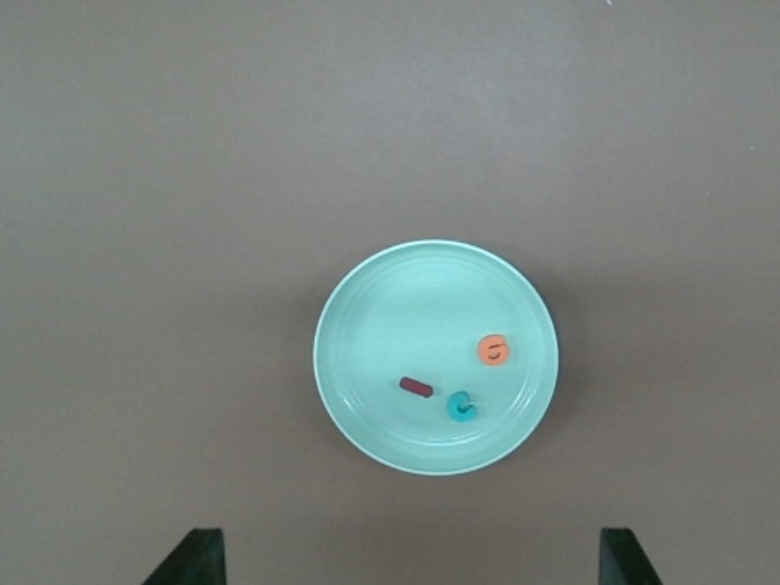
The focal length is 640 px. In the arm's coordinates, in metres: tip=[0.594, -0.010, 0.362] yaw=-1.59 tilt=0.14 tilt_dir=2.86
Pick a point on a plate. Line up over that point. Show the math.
Plate: pixel (410, 315)
Spot straight below the gripper: (457, 280)
Error right in the picture ~ -0.039 m
Error up in the picture ~ -0.029 m
Picture right, in the arm's axes = (cos(yaw), sin(yaw)) = (cos(-1.59), sin(-1.59)) = (-0.019, -1.000)
Picture up, in the arm's axes = (-sin(yaw), cos(yaw)) = (1.000, -0.019)
Move = error right * picture right + error up * picture up = -0.039 * (-0.019, -1.000) + (-0.029) * (1.000, -0.019) = (-0.028, 0.040) m
Target = tip + move = (0.594, -0.010) + (-0.028, 0.040) = (0.566, 0.030) m
Length of the move = sqrt((-0.028)**2 + 0.040**2) = 0.049 m
Lined up to begin with (within 0.02 m)? 0.049 >= 0.02, so no
